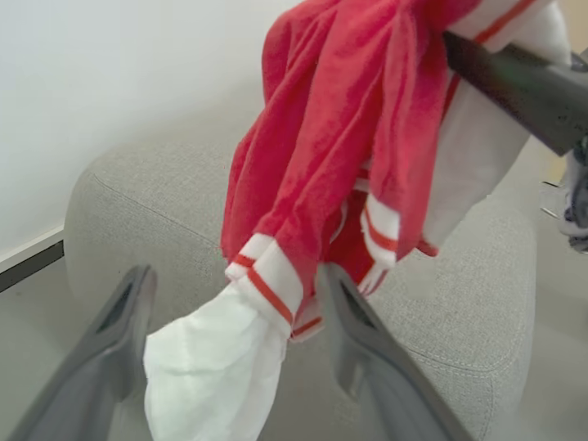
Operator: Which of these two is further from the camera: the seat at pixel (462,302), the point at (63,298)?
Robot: the point at (63,298)
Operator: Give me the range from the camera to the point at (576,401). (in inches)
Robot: The camera is 30.2 inches from the point at (576,401).
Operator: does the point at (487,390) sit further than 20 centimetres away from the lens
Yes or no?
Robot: Yes
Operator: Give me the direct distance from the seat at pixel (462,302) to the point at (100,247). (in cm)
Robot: Roughly 39.9 centimetres.
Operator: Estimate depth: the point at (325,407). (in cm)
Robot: The point at (325,407) sits about 38.4 centimetres away.
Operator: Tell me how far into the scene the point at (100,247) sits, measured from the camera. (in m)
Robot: Close to 0.457 metres.
